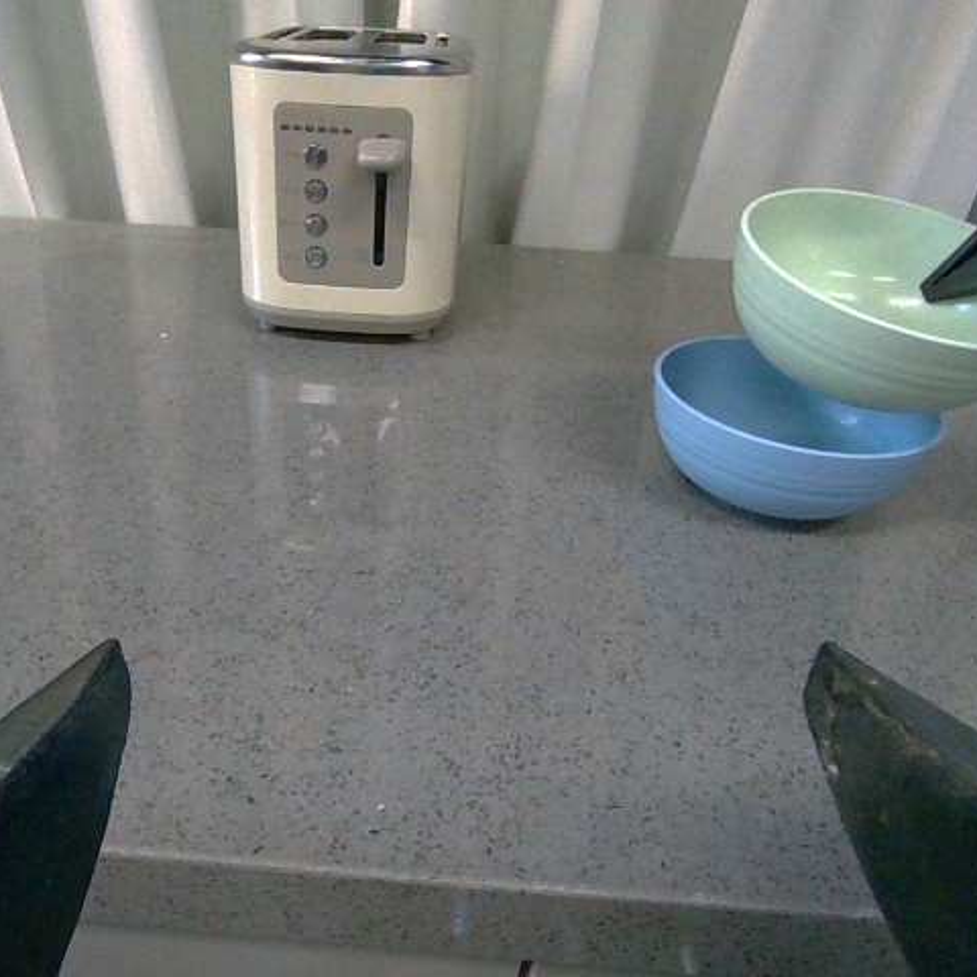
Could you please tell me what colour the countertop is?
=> The countertop is a speckled grey.
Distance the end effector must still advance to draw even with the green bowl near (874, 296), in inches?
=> Approx. 13.2in.
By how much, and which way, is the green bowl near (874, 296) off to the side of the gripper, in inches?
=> 9.6in right.
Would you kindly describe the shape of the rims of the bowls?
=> The rims of the bowls are round.
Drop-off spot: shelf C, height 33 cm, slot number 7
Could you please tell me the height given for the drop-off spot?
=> 33 cm
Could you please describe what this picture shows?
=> A cream toaster stands on a speckled grey counter in front of pale curtains, while a dark gripper at the right holds a green bowl just above a blue one, and two dark gripper fingers show in the foreground.
